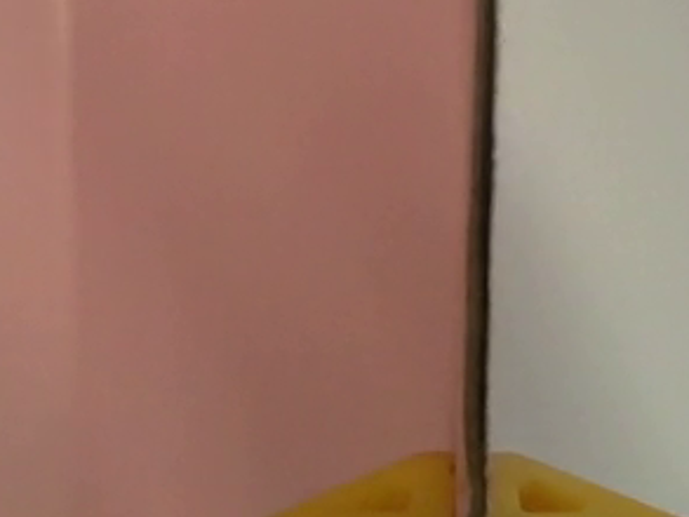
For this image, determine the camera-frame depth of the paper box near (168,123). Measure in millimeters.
120 millimeters
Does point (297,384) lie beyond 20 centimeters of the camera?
No
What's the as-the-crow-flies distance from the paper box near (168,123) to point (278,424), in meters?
0.040 meters
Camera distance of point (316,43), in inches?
4.1 inches
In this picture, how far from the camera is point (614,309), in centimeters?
32.8 centimeters
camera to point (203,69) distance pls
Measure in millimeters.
114 millimeters
